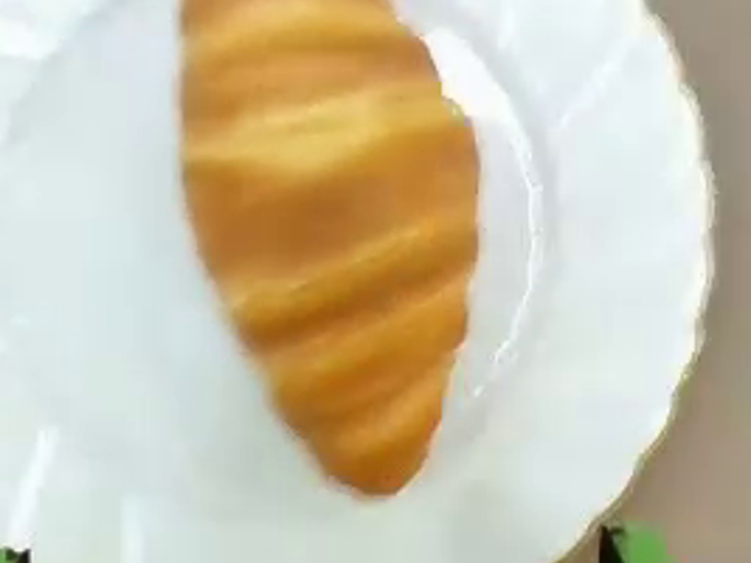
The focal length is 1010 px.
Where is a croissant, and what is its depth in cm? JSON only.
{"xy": [327, 150], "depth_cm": 21.0}
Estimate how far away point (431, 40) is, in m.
0.252
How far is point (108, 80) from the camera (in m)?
0.258
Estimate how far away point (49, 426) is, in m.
0.258
